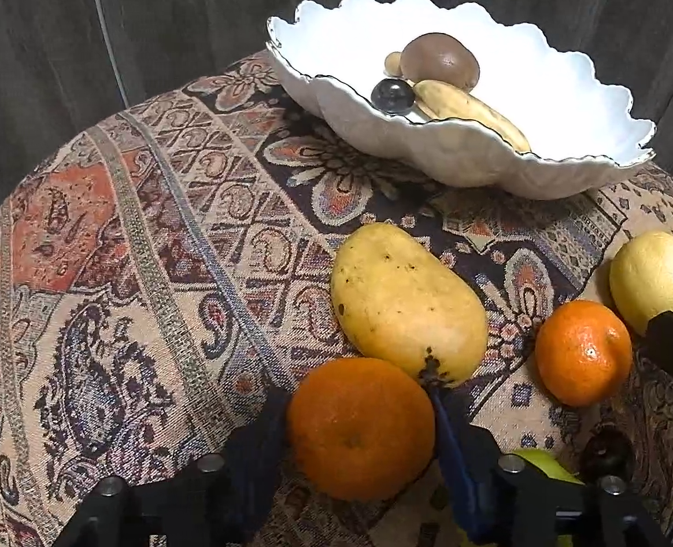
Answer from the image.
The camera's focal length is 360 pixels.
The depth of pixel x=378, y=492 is 89mm.
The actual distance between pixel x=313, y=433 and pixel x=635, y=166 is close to 206mm.
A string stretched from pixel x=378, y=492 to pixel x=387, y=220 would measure 133mm.
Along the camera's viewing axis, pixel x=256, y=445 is 84mm out.
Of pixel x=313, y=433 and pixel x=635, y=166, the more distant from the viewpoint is pixel x=635, y=166.
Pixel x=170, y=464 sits 111mm from the camera.
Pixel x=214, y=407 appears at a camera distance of 126mm.
